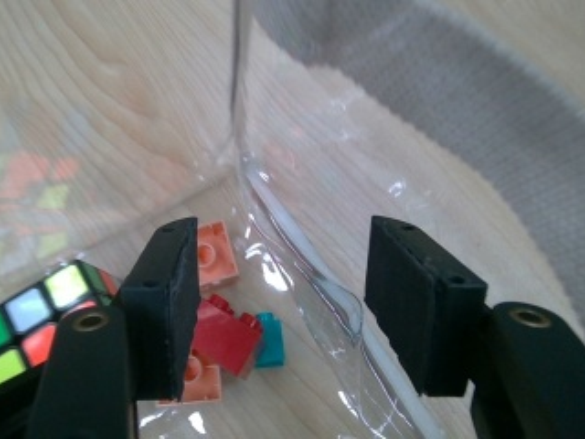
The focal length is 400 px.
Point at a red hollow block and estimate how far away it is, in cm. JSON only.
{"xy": [227, 335], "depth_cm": 18.6}
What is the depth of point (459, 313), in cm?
7.2
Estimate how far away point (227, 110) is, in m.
0.260
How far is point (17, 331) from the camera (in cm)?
16.3
